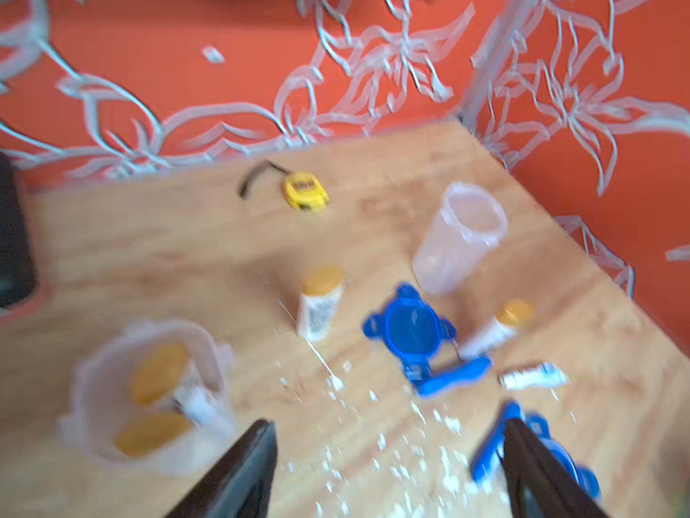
Input: What's the distance to the surface at column 425, row 492 from the camera position, in millimeters?
Output: 318 millimetres
Input: What's the distance to the surface at column 277, row 427 from the camera position, in millimeters?
Output: 334 millimetres
Input: What's the distance to the surface at column 481, row 241 from the camera position, in millimeters?
Output: 341 millimetres
Input: What's the distance to the surface at column 257, row 242 from the camera position, in millimeters?
Output: 451 millimetres
Input: What's the distance to the surface at column 499, row 72 from the camera position, in millimeters?
Output: 669 millimetres
Input: What's the distance to the surface at column 585, row 368 from the camera position, in millimeters?
Output: 424 millimetres
Input: More than 1200 millimetres between the camera and the surface at column 310, row 48?
Output: No
Input: Estimate, in the real 3D scene, the distance from the surface at column 481, row 241 to the surface at column 425, row 492. I need it in millimeters.
Output: 256 millimetres
